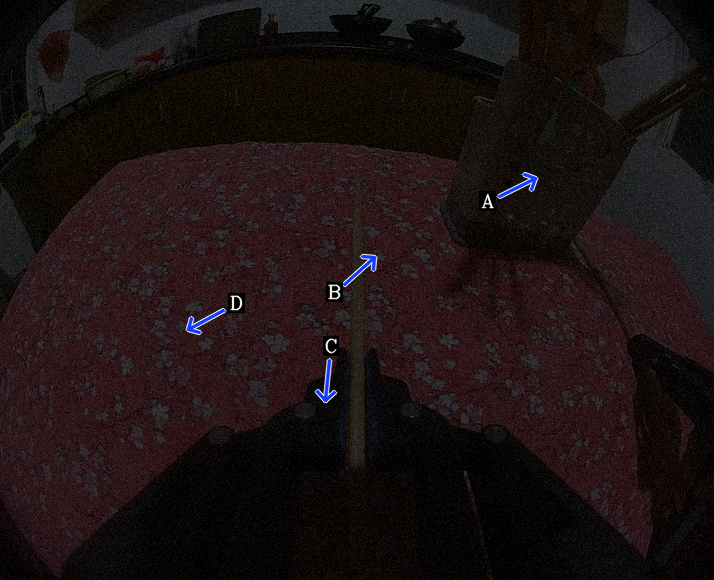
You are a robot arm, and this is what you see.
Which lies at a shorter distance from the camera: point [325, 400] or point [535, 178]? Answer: point [325, 400]
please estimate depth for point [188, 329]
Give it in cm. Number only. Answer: 13.1
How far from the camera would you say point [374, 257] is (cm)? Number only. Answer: 18.0
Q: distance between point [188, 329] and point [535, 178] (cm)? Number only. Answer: 24.0
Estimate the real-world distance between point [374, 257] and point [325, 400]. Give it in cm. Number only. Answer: 11.8
